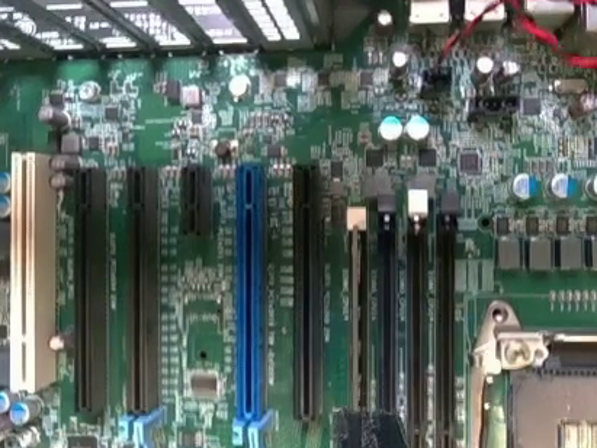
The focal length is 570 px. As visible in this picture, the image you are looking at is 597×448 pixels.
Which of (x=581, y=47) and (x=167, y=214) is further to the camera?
(x=167, y=214)

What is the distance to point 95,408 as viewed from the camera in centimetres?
21.1

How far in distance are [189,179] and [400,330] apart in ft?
0.302

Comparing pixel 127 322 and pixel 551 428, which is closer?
pixel 551 428

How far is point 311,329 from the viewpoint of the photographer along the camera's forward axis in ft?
0.665

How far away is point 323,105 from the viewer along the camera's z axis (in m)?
0.209

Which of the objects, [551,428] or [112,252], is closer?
[551,428]

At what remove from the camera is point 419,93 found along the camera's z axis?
8.01 inches

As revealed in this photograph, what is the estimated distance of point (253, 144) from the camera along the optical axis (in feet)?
0.697

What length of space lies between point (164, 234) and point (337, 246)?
2.56 inches

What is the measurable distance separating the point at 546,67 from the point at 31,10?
17.1 cm

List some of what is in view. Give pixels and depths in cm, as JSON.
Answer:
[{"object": "processor socket", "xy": [584, 432], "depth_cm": 19.4}]

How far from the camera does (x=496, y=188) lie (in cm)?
19.9

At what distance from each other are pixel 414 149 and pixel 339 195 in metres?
0.032

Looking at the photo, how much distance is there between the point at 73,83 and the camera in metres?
0.222

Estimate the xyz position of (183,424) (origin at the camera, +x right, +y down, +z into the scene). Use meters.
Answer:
(-0.043, 0.074, 0.216)

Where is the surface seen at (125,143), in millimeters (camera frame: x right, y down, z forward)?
(-65, -31, 219)

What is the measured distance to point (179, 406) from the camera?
0.216 meters
